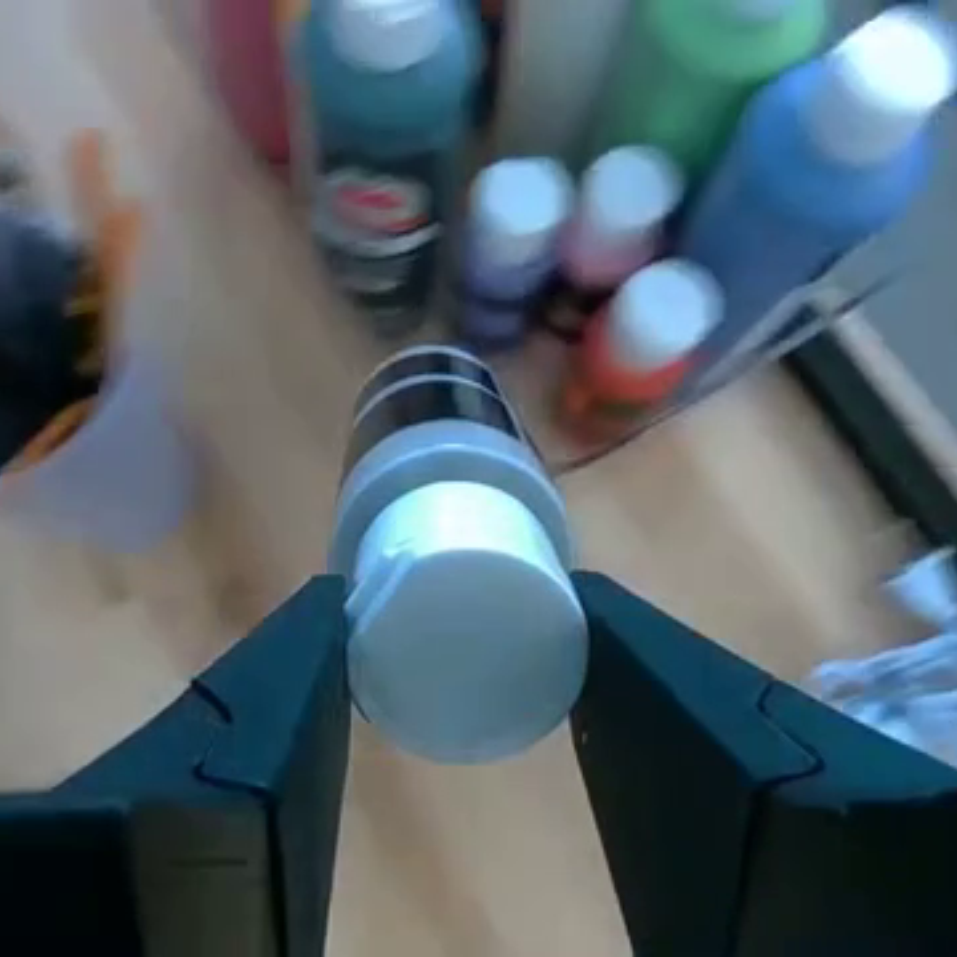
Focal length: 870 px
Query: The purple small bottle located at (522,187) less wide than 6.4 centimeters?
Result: yep
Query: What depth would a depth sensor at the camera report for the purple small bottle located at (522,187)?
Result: approximately 26.2 centimeters
